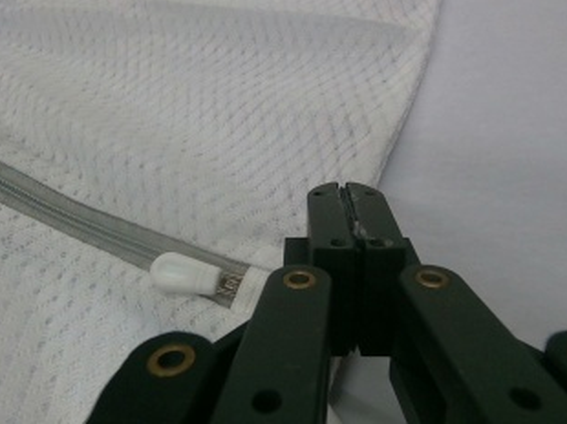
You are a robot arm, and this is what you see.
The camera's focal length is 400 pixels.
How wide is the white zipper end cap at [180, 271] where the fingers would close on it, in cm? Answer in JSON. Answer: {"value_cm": 1.0}
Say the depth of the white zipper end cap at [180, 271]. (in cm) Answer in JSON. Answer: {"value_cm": 11.2}
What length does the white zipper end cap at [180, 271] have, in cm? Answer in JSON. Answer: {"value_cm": 2.0}
